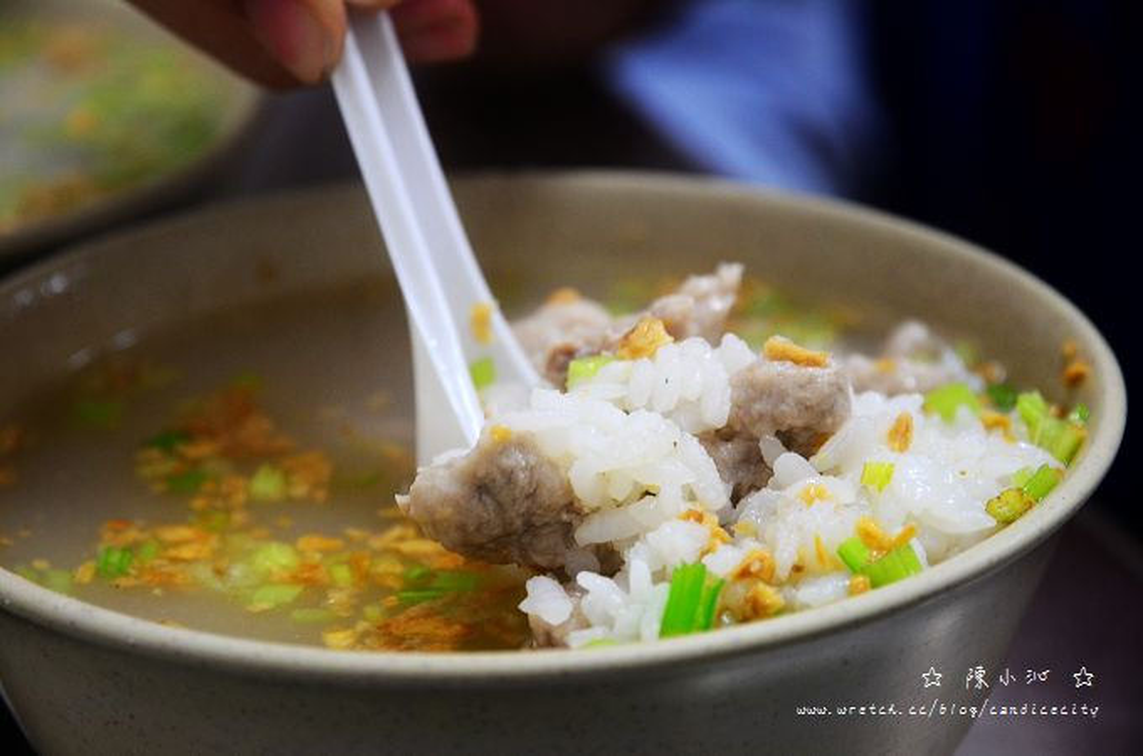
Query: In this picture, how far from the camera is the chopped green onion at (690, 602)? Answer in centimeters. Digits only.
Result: 28.9
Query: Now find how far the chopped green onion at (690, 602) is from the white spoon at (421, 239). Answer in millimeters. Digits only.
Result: 108
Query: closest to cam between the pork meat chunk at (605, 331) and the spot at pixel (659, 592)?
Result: spot at pixel (659, 592)
